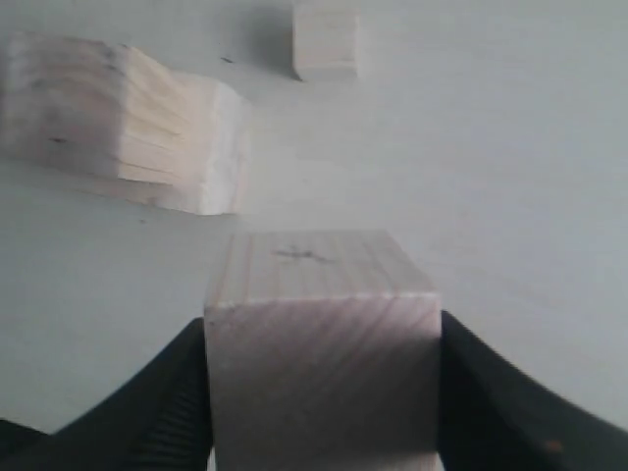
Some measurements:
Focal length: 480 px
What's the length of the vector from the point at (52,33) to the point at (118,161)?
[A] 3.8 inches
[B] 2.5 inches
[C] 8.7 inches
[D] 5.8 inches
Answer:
C
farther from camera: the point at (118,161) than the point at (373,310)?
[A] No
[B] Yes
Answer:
B
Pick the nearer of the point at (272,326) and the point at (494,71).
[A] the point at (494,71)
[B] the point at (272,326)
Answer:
B
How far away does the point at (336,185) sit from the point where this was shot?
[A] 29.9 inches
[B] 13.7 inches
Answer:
B
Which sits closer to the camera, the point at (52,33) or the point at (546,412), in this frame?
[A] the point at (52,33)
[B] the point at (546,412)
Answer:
B
